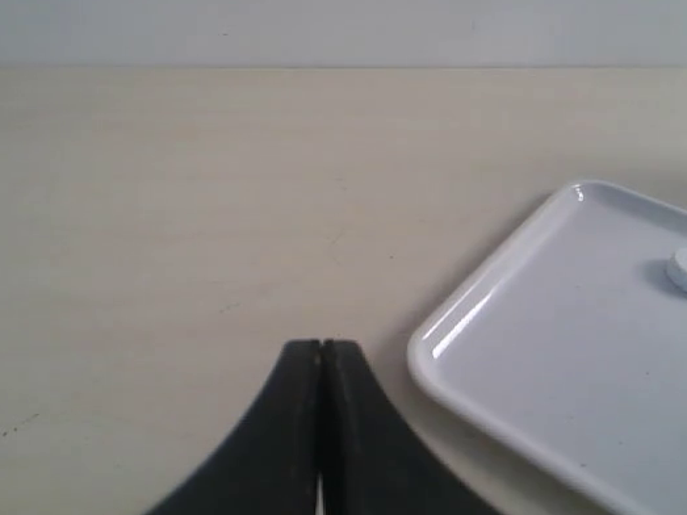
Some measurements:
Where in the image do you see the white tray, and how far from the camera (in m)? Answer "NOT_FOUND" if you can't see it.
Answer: (532, 326), 0.381 m
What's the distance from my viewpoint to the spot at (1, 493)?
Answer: Approx. 0.286 m.
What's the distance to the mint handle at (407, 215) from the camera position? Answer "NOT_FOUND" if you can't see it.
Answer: NOT_FOUND
